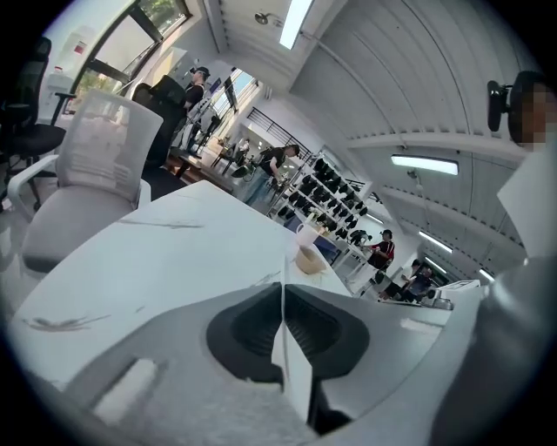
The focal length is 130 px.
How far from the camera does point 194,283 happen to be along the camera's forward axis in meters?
0.158

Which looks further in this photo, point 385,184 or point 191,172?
point 385,184

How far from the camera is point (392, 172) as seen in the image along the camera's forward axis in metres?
2.702

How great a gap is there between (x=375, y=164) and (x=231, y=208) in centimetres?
394.2

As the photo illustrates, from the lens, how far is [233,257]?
265 mm

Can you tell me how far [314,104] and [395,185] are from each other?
3104mm

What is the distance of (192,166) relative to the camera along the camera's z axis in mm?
970

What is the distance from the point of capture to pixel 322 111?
2465 millimetres

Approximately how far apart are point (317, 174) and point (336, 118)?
1455 millimetres

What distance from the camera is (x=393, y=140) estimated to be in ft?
5.509

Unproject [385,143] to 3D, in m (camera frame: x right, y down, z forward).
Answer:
(1.958, -1.425, 1.891)

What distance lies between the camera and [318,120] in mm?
2733

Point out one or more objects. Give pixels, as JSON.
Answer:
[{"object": "plate", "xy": [291, 366]}]

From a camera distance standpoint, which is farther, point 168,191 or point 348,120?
point 348,120

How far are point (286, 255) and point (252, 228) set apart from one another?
0.486 feet

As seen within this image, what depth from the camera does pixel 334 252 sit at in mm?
2024

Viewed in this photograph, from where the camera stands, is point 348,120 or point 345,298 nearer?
point 345,298

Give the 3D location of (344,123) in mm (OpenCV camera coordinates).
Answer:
(1432, -2170, 2430)
